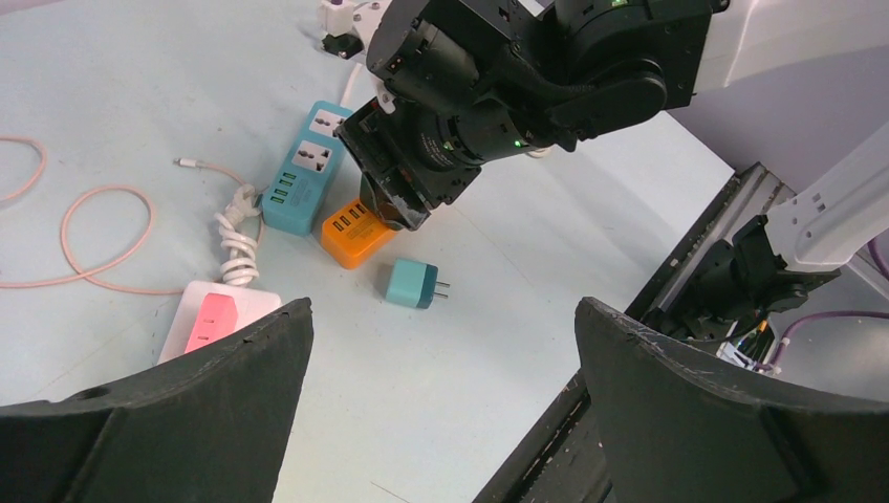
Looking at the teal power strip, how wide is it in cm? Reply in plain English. Something like 5.1 cm.
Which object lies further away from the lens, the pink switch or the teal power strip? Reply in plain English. The teal power strip is farther.
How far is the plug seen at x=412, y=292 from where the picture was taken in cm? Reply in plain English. The plug seen at x=412, y=292 sits about 43.7 cm away.
